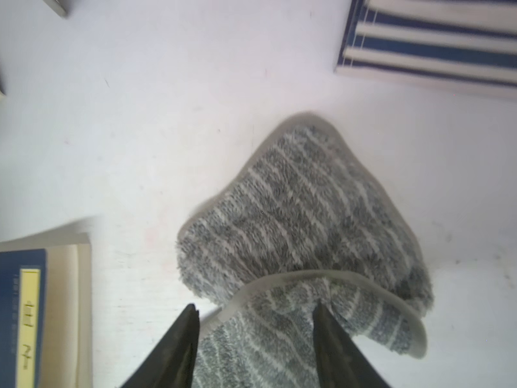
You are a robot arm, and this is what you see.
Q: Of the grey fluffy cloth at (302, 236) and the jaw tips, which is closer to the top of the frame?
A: The grey fluffy cloth at (302, 236).
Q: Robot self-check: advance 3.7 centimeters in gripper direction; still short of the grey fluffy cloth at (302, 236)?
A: Yes.
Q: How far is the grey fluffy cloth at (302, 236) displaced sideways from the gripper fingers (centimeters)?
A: Right by 3.4 centimeters.
